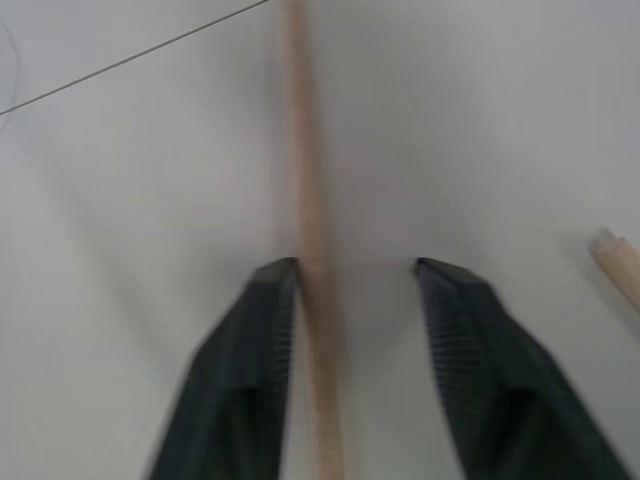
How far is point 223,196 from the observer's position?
10.8 centimetres

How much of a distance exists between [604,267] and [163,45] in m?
0.139

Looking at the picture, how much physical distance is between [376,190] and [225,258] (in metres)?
0.043

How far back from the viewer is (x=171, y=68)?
0.118 m

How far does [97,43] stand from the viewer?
0.123 m

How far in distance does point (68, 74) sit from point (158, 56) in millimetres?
30

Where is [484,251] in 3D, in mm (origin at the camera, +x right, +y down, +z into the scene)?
(42, 2, 103)

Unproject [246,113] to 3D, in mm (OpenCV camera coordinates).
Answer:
(-21, -36, 112)

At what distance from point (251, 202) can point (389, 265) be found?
40 millimetres

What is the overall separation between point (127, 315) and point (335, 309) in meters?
0.056

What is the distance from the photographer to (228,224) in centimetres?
10.6

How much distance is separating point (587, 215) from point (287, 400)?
90 mm

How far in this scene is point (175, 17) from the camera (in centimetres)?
12.1

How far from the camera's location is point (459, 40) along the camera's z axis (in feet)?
0.365

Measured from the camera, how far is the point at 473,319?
70 mm

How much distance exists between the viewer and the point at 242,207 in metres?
0.106

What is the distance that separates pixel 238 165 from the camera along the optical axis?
0.109m

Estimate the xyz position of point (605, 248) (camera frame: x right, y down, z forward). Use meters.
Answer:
(0.074, 0.002, 0.102)
